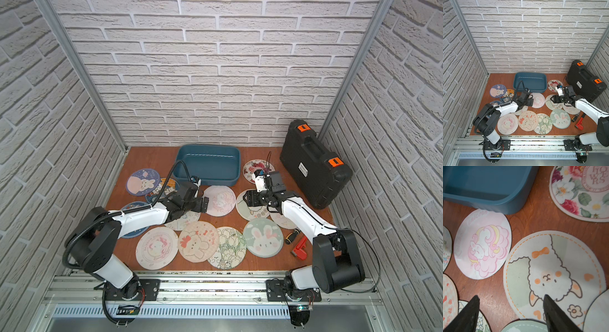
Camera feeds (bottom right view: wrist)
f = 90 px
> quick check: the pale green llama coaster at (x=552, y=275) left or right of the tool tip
right
